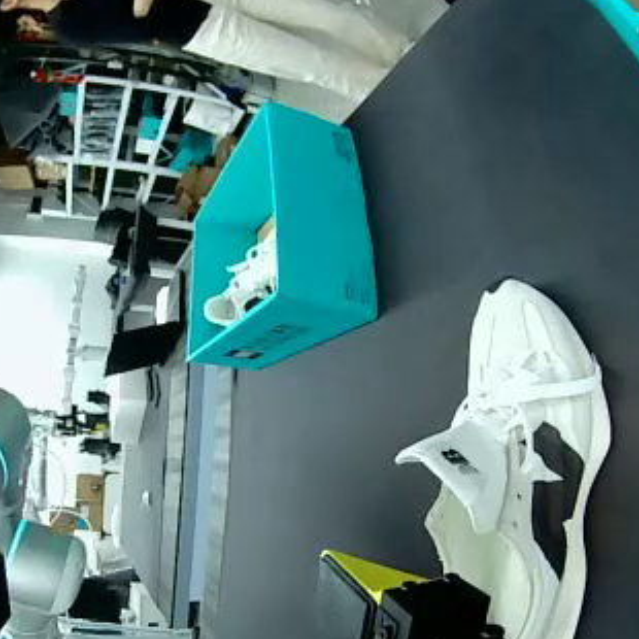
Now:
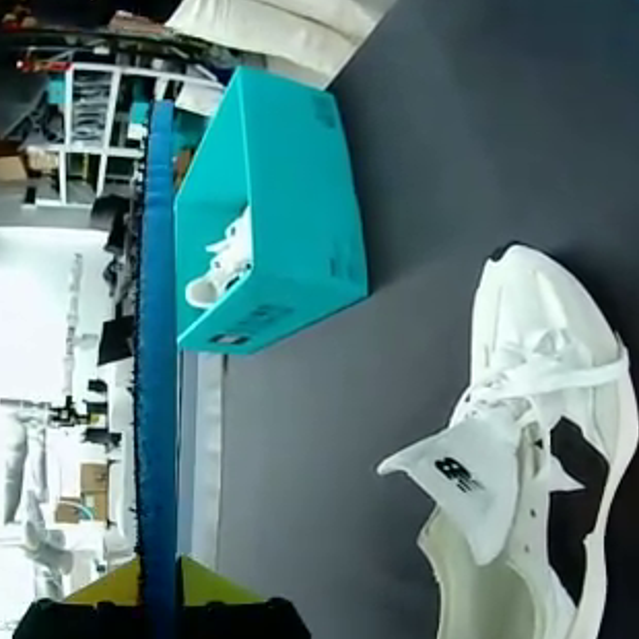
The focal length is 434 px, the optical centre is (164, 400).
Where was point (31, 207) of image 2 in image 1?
[37, 216]
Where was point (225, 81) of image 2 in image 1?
[235, 101]
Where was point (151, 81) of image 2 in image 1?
[161, 97]
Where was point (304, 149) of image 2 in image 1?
[323, 182]
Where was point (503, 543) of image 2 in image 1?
[497, 517]
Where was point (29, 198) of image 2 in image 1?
[35, 208]
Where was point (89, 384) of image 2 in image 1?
[89, 395]
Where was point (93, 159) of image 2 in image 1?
[100, 172]
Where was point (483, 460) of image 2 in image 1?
[478, 453]
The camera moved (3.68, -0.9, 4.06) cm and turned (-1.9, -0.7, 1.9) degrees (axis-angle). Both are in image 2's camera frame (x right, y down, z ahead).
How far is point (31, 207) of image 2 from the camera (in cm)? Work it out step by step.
Same point in image 1: (37, 216)
Lens distortion: too large to triangulate
Depth by eye ≈ 453.9 cm
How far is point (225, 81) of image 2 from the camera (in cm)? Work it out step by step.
Same point in image 1: (235, 101)
Lens distortion: too large to triangulate
Depth by eye ≈ 261.3 cm
